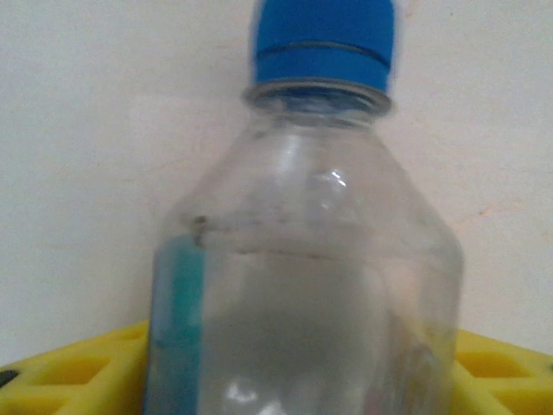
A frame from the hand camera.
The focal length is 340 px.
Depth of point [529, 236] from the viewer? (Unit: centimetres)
10.6 centimetres.

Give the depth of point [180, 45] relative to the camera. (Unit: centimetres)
9.7 centimetres.

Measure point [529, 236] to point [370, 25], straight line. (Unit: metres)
0.084 metres.

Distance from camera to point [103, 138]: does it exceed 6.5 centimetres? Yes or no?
Yes.

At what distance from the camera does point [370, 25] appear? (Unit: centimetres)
7.2 centimetres.

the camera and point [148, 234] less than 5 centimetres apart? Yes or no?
No.

